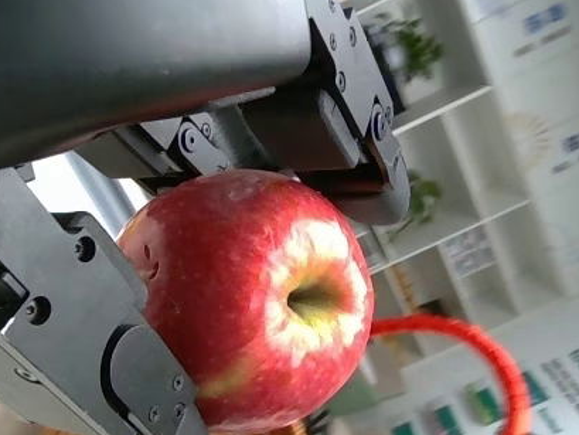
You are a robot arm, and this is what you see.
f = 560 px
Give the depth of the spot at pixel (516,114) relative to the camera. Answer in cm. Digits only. 346.7
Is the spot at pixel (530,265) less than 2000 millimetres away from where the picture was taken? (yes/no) No
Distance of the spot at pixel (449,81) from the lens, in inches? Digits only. 148.0
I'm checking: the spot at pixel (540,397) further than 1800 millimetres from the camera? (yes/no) Yes
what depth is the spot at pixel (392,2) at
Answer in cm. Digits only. 346.3
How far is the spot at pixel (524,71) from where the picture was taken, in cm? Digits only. 337.8
